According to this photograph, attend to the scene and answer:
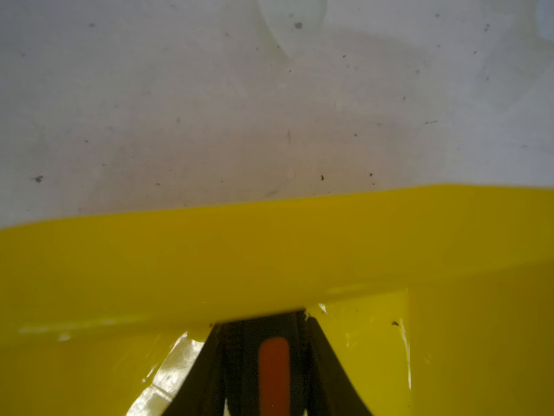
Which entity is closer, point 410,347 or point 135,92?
point 135,92

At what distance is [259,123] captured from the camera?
4.15 inches

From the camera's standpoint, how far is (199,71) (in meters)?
0.099

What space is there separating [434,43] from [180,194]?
14.5 cm

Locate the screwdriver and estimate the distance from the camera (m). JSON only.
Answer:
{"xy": [274, 371], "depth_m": 0.068}

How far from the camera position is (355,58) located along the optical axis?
0.370 ft

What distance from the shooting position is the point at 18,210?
89 millimetres

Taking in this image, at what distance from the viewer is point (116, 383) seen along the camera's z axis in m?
0.096

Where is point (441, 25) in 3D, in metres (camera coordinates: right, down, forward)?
(0.085, -0.088, 0.121)

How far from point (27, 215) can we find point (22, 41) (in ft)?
0.207

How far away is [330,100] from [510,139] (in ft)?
0.356

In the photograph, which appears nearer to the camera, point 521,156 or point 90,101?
point 90,101

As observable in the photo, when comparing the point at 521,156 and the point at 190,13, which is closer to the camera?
the point at 190,13

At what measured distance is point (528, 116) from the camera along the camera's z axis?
13.6cm

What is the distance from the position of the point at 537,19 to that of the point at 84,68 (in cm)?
23.1

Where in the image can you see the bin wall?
(267,252)

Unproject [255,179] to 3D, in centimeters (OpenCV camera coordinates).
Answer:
(-1.0, -1.2, 10.7)

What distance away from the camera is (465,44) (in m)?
0.124

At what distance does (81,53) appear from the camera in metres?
0.089
